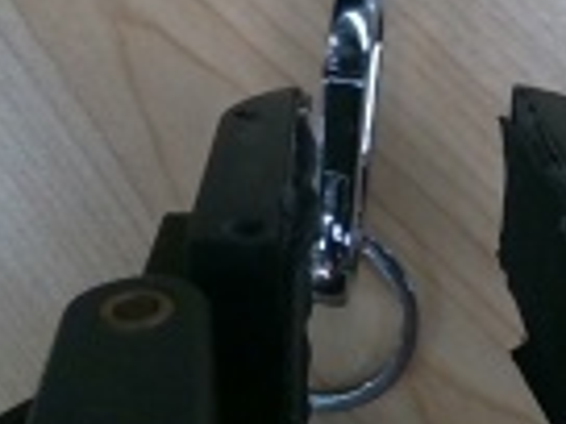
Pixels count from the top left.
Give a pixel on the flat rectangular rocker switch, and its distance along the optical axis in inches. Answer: This photo doesn't show any flat rectangular rocker switch.
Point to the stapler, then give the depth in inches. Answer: I don't see any stapler in this image.
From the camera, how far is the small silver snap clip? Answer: 3.8 inches
